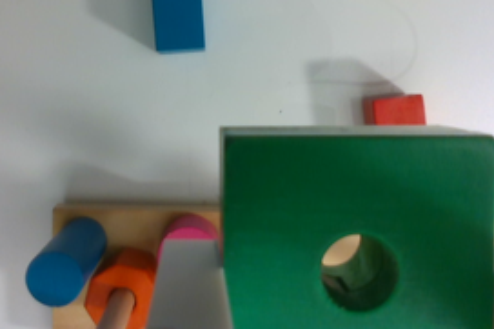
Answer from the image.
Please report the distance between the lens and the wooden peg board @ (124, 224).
~33.5 centimeters
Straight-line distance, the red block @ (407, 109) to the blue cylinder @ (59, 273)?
~20.8 centimeters
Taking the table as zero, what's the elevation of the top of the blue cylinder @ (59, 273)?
~8.0 centimeters
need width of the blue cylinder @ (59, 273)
~2.7 centimeters
